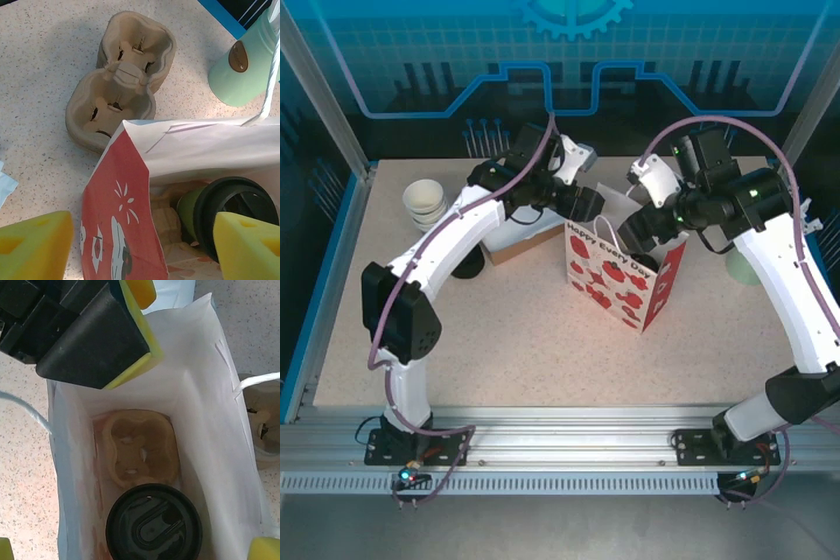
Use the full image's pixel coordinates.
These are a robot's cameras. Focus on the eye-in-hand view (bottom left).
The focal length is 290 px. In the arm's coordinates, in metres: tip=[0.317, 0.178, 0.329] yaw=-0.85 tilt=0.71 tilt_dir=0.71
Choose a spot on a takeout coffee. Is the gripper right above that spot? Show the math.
Takeout coffee: at (154, 533)
Where the gripper would land: (127, 530)
Gap right in the image ≈ 0.024 m
Gap up in the image ≈ -0.003 m
Image right, in the arm's axes = (cos(yaw), sin(yaw)) = (cos(-0.85), sin(-0.85)) = (0.660, -0.751)
Image up, in the arm's axes = (-sin(yaw), cos(yaw)) = (0.751, 0.660)
Move = gap right * image right + gap up * image up = 0.024 * (0.660, -0.751) + (-0.003) * (0.751, 0.660) = (0.014, -0.020) m
Goal = tip + move = (0.317, 0.178) + (0.014, -0.020) = (0.331, 0.158) m
Length of the move = sqrt(0.014^2 + (-0.020)^2) = 0.024 m
Lined up (within 0.02 m)? 0.024 >= 0.02, so no
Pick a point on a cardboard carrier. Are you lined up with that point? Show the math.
Cardboard carrier: at (137, 446)
Where the gripper would land: (127, 530)
Gap right in the image ≈ 0.014 m
Gap up in the image ≈ 0.109 m
Image right, in the arm's axes = (cos(yaw), sin(yaw)) = (cos(-0.85), sin(-0.85)) = (0.660, -0.751)
Image up, in the arm's axes = (-sin(yaw), cos(yaw)) = (0.751, 0.660)
Move = gap right * image right + gap up * image up = 0.014 * (0.660, -0.751) + 0.109 * (0.751, 0.660) = (0.091, 0.061) m
Goal = tip + move = (0.317, 0.178) + (0.091, 0.061) = (0.408, 0.239) m
Length of the move = sqrt(0.091^2 + 0.061^2) = 0.110 m
Lined up (within 0.02 m)? 0.110 >= 0.02, so no
